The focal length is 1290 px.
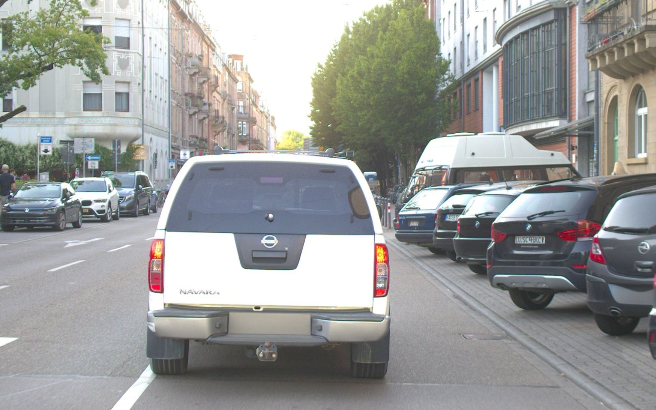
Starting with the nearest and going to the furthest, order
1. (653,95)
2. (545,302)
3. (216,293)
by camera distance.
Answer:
1. (216,293)
2. (545,302)
3. (653,95)

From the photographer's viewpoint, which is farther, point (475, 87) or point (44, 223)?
point (475, 87)

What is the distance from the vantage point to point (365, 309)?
348 inches

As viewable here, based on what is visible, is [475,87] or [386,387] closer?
[386,387]

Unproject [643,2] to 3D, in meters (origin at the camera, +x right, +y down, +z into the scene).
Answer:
(8.27, -5.27, 33.82)

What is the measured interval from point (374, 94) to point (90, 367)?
6034 cm

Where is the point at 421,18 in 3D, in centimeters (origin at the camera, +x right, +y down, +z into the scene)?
(553, -1094, 7587)

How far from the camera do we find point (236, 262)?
8.79 metres

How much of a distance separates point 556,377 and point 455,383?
1.07 m

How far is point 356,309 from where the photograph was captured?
29.0ft

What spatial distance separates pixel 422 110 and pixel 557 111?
2464cm

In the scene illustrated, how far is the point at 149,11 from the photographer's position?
7590 centimetres

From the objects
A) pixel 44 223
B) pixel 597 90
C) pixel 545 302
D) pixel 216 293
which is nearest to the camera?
pixel 216 293

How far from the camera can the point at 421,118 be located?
6917 centimetres

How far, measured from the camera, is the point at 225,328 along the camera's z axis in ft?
28.7

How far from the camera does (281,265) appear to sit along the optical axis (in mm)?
8851

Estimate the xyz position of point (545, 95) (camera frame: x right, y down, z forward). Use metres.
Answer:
(7.90, -3.94, 46.75)

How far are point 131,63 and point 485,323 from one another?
204 feet

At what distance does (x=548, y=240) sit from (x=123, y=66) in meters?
62.3

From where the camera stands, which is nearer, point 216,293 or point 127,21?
point 216,293

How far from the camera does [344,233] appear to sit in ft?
28.9

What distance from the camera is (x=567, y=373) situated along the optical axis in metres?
10.8

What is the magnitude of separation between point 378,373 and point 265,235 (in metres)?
1.52
